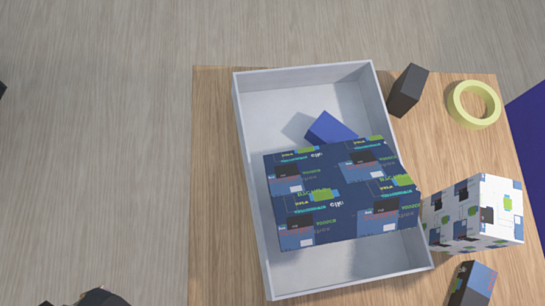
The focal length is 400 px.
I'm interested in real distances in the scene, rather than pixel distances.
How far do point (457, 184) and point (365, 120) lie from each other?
21.5 cm

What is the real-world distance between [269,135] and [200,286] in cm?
29.0

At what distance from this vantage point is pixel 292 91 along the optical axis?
30.54 inches

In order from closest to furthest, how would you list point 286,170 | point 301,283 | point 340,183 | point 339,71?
point 340,183 → point 286,170 → point 301,283 → point 339,71

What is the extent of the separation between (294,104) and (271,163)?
7.47 inches

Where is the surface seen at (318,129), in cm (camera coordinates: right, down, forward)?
(8.2, -4.2, 70.9)

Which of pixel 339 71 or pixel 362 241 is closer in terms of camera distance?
pixel 362 241

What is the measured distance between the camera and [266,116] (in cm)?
75.0

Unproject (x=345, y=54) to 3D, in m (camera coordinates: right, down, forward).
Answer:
(0.345, -0.465, 1.869)

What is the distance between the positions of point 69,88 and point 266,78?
4.047 feet

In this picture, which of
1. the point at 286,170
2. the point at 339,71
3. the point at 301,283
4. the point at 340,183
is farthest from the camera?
the point at 339,71

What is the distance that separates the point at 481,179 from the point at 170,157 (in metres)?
1.24

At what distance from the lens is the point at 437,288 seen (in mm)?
686

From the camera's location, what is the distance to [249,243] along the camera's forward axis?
0.67 metres

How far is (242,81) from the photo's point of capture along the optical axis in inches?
28.24

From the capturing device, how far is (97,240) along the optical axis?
144.9 centimetres

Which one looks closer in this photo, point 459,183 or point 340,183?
point 340,183

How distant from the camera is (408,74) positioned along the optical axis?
2.399ft

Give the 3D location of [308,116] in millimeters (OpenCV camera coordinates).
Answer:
(69, -69, 762)

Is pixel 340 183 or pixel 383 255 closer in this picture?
pixel 340 183

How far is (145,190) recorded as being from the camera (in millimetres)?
1533

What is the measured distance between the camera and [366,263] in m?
0.68

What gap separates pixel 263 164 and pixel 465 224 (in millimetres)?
340
